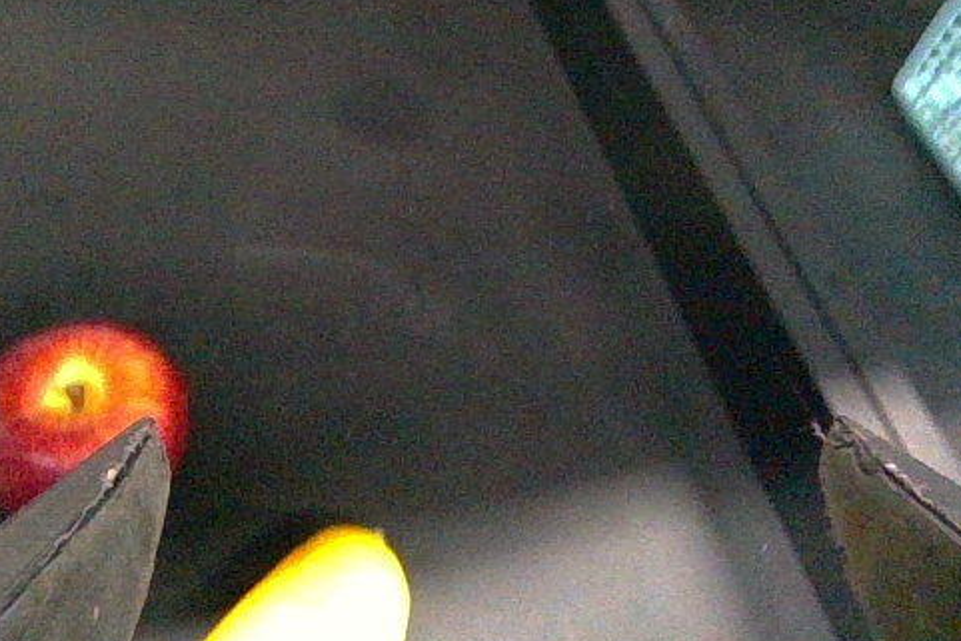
From the camera's spot, on which side of the black divider at pixel [672, 212] should I tell someone to look for the mango at pixel [290, 640], left or right?
left
If a waterline drawn on the image rose steadily from its bottom edge, which of the apple at pixel [76, 406] or the mango at pixel [290, 640] would it reach last?
the apple
If the camera image were accidentally flipped horizontally once, which side of the gripper would the black divider at pixel [672, 212] be on, right or left?
left
To crop away whatever lies beyond the apple at pixel [76, 406], on the side opposite the mango at pixel [290, 640], which edge of the image would you trim, right or left?
left
Trimming one side off the image so that the apple at pixel [76, 406] stays in, which side goes, the left or right?
right
When handing tools across in bottom-to-top image order, which of the apple at pixel [76, 406] or the black divider at pixel [672, 212] passes over last?
the black divider
